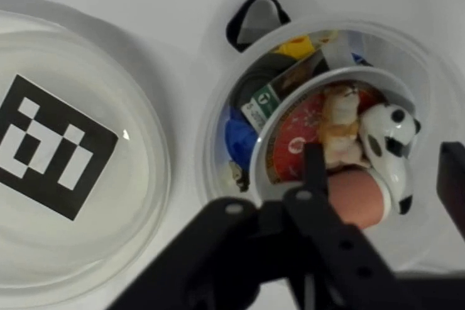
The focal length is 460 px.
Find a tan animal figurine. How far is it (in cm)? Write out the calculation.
Position in the image: (338, 129)
Opposite edges: (334, 86), (346, 164)
Size in the image = √((346 - 334)² + (164 - 86)²) = 79 px
Physical size ≈ 3.6 cm
Depth = focal length × physical size / size in the image = 460 × 3.6 / 79 = 21.0 cm
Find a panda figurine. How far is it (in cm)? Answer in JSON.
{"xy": [388, 125], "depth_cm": 20.2}
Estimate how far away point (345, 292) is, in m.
0.08
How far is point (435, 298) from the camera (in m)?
0.09
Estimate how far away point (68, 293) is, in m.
0.24
